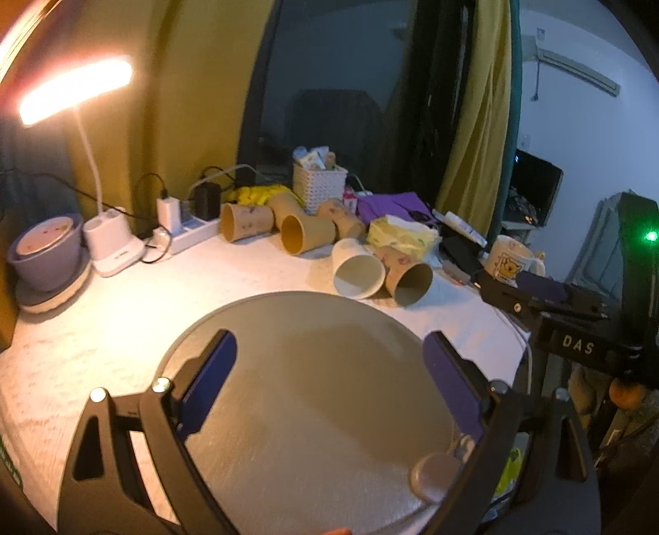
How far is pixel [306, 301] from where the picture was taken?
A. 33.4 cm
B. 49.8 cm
A.
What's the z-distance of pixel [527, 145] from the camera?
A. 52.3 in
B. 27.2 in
A.
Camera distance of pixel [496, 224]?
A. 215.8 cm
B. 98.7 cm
B.
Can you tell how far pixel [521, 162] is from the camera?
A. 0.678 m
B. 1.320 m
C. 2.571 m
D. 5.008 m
B.
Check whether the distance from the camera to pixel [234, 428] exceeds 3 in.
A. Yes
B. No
A.
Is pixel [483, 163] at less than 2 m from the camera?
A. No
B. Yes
B.
